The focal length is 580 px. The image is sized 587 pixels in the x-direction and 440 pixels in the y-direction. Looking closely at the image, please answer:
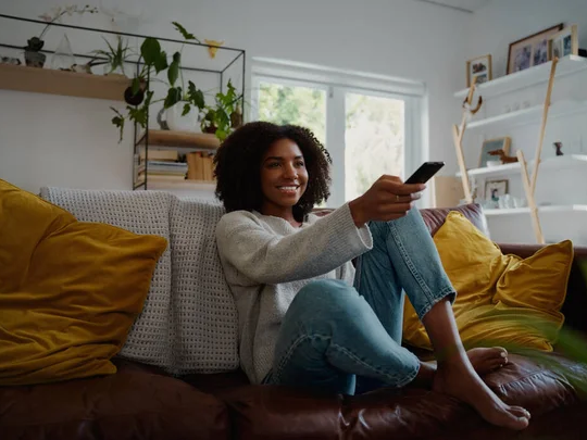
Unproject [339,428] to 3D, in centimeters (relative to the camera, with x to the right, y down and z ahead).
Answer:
(9, 39, 107)

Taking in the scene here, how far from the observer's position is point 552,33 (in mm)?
3942

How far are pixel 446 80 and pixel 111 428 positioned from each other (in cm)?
429

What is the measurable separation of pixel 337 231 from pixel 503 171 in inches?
134

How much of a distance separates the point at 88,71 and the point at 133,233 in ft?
7.30

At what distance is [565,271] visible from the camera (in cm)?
180

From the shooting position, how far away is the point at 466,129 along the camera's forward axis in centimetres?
467

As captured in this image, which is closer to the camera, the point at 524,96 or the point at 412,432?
the point at 412,432

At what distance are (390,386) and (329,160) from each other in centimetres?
74

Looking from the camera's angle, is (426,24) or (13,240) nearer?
(13,240)

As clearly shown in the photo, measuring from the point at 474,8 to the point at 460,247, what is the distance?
3408 millimetres

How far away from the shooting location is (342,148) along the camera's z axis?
4458mm

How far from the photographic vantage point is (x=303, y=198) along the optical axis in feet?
5.53

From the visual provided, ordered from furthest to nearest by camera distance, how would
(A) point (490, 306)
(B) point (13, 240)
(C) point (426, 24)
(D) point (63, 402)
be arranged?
(C) point (426, 24)
(A) point (490, 306)
(B) point (13, 240)
(D) point (63, 402)

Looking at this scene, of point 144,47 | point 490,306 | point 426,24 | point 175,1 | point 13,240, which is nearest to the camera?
point 13,240

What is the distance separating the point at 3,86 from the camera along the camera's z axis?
336cm

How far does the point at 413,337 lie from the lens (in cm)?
174

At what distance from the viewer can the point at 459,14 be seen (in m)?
4.76

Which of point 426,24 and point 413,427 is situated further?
point 426,24

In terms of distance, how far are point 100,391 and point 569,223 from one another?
357cm

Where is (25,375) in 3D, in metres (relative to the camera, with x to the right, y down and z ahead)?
(-0.50, 0.29, 1.07)

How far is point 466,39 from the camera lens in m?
4.80

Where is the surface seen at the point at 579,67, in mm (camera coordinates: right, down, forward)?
(1876, -997, 3762)
